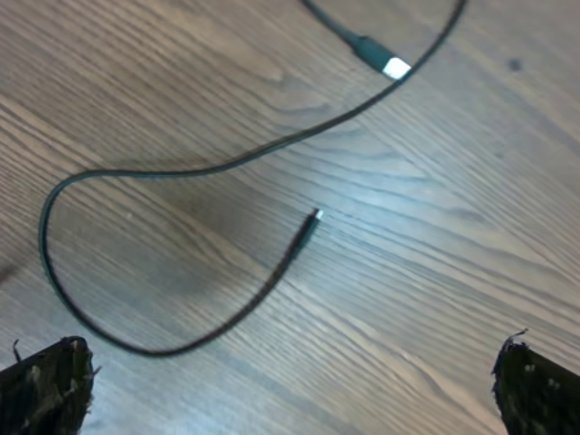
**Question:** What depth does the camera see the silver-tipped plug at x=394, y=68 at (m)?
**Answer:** Roughly 0.297 m.

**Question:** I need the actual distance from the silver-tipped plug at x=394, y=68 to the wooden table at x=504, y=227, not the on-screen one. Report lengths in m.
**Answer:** That's roughly 0.148 m.

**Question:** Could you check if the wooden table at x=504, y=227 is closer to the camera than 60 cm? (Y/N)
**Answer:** Y

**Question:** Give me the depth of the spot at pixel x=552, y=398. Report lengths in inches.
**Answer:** I'd say 2.9 in.

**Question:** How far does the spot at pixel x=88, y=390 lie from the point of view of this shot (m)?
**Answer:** About 0.096 m.

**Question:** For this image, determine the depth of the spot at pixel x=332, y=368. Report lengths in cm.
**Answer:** 31.8 cm, roughly.

